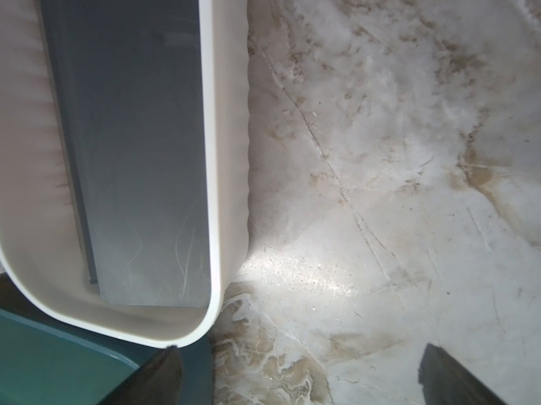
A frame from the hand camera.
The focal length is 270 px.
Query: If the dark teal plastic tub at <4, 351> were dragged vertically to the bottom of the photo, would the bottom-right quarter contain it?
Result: no
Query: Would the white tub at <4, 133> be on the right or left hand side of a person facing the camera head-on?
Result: right
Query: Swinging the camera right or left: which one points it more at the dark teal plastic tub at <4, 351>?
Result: left
